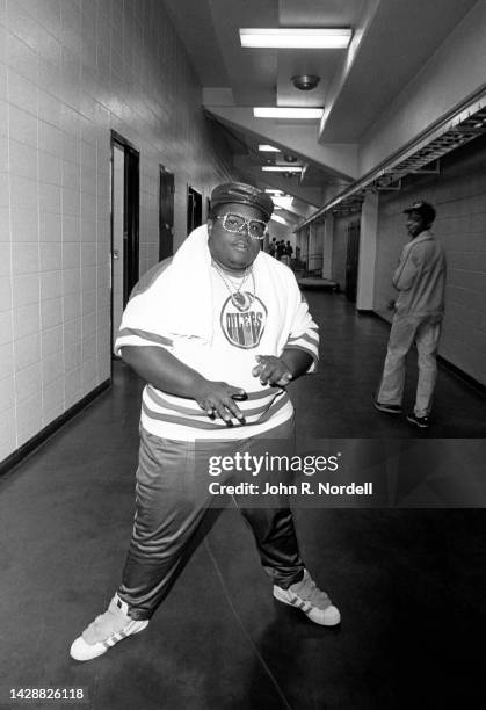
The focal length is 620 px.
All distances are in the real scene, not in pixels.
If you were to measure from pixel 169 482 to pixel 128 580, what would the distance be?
0.37 m

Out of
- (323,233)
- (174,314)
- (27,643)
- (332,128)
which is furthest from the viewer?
(323,233)

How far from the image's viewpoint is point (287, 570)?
2031mm

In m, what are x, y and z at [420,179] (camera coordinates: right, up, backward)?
(2.34, 2.31, -8.17)

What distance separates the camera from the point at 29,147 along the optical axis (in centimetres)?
342

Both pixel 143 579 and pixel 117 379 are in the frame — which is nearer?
pixel 143 579

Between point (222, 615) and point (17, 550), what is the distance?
3.05 feet

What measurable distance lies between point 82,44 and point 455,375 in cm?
451

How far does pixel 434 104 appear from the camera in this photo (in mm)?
6332

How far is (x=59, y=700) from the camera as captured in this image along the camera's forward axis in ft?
5.53

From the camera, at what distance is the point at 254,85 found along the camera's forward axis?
9.41m

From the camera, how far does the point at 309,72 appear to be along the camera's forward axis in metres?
8.26

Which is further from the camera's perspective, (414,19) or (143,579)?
(414,19)

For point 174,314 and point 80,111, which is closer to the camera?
point 174,314

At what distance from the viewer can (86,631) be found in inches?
73.7

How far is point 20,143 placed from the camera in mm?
3289

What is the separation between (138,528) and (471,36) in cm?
509

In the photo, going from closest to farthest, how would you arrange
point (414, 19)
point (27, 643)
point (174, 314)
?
point (174, 314) → point (27, 643) → point (414, 19)

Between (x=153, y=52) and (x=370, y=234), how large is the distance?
639 centimetres

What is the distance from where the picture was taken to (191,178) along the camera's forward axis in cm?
1011

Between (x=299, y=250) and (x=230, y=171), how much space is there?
1872 centimetres

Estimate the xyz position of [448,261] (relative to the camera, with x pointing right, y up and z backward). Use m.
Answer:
(2.25, 1.02, -6.80)

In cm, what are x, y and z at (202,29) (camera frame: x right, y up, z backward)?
(-53, 422, -805)
